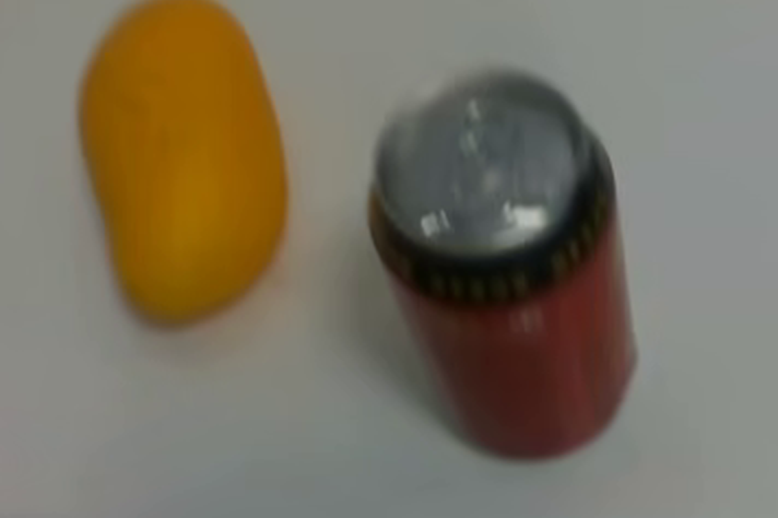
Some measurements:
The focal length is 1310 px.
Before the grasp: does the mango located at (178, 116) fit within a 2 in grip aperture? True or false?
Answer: False
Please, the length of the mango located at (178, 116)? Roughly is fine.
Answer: ~4 in
